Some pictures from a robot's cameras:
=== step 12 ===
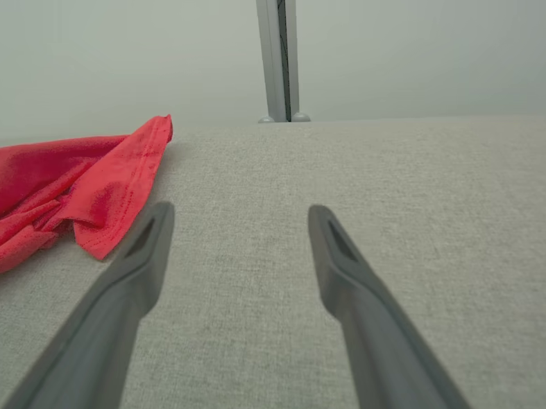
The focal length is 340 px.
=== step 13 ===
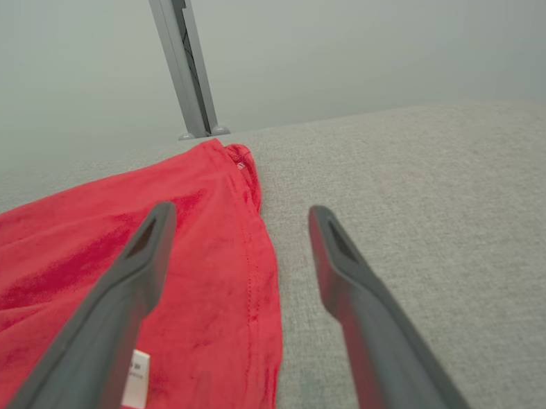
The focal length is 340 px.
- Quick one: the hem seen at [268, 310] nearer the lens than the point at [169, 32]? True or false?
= true
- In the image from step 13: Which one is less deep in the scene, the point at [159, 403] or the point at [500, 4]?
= point at [159, 403]
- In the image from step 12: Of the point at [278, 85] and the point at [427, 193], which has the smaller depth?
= point at [427, 193]
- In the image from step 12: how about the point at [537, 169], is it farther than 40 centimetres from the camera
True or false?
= false
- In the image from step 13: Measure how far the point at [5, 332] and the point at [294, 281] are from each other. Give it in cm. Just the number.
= 15.0
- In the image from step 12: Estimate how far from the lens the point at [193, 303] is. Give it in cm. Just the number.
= 19.4
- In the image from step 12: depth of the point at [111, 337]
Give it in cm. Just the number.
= 6.3
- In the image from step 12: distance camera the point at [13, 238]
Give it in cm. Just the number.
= 21.2
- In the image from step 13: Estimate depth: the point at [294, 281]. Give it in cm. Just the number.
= 19.2
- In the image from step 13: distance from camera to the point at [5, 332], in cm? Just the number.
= 15.5
